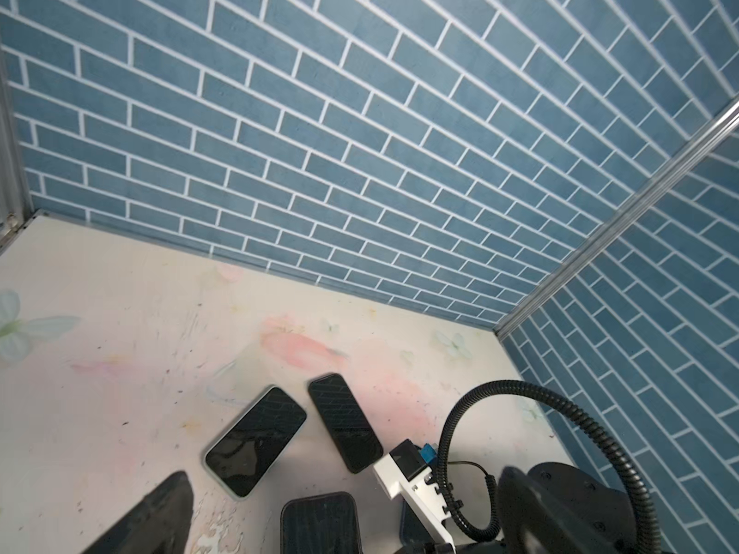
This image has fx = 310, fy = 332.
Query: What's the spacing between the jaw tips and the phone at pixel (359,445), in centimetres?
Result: 42.9 centimetres
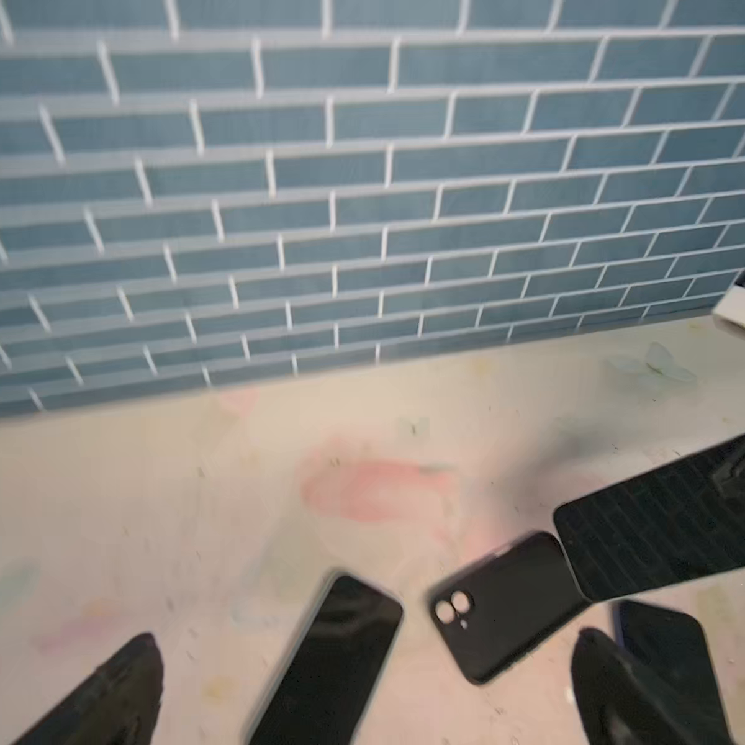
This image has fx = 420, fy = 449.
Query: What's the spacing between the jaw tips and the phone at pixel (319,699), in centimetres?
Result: 28.1 centimetres
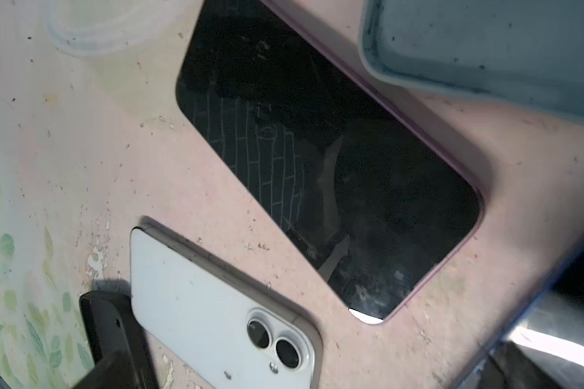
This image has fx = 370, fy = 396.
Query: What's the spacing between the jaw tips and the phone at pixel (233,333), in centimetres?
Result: 12.3 centimetres
